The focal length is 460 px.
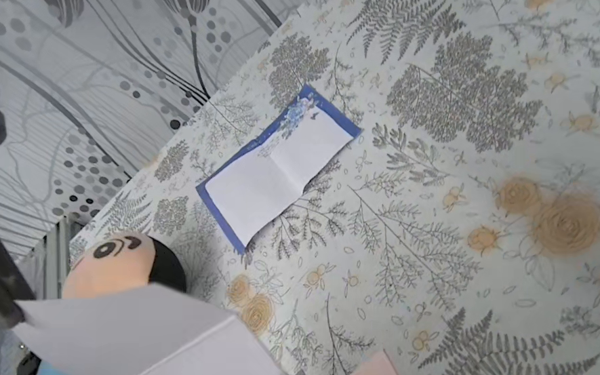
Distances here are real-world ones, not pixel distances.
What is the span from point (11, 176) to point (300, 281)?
52.1 cm

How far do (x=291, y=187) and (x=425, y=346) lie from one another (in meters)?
0.218

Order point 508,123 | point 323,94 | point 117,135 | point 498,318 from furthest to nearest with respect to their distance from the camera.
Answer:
1. point 117,135
2. point 323,94
3. point 508,123
4. point 498,318

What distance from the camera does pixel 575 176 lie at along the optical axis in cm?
29.8

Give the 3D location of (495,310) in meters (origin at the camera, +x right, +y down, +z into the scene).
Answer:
(0.131, 0.076, 0.283)

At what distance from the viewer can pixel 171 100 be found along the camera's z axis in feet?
2.387

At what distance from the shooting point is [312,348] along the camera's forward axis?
35.5 cm

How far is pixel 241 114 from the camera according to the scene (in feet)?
1.967

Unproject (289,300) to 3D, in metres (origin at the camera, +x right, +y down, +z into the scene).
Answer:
(-0.008, 0.094, 0.397)

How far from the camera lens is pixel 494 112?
36.7 centimetres

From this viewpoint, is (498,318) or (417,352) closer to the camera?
(498,318)

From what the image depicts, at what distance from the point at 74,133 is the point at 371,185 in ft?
1.614

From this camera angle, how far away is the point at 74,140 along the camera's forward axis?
0.712m

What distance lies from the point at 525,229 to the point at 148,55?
56.2cm

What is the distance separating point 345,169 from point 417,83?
0.102 meters

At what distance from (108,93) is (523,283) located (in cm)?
61.0

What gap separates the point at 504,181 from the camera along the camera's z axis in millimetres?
328

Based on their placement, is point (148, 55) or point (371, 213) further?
point (148, 55)

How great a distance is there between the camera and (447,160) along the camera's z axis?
370 millimetres

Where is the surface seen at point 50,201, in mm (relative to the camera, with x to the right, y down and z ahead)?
(-376, 26, 747)

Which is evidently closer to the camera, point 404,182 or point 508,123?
point 508,123

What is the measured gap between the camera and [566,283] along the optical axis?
0.265 meters

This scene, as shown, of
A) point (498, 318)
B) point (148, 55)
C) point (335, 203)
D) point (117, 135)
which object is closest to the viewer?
point (498, 318)
